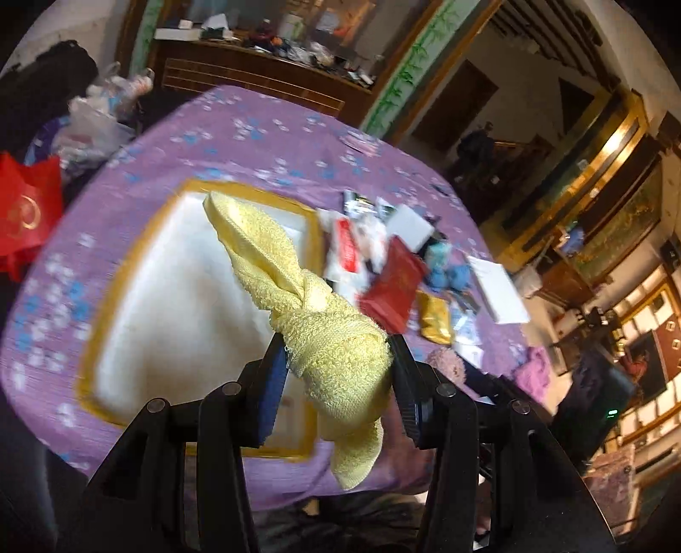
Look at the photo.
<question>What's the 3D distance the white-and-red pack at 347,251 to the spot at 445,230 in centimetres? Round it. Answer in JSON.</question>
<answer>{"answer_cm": 35}</answer>
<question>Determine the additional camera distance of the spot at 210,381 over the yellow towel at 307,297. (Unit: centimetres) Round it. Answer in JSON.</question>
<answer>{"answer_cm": 6}</answer>
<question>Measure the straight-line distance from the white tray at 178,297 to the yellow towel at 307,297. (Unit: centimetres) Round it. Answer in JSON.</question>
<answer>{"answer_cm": 15}</answer>
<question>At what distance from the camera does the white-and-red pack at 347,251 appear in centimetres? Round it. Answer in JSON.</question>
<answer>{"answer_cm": 30}</answer>
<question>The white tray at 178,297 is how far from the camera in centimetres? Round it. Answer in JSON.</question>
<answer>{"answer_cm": 20}</answer>
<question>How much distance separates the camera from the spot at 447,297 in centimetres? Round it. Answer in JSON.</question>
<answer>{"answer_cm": 39}</answer>
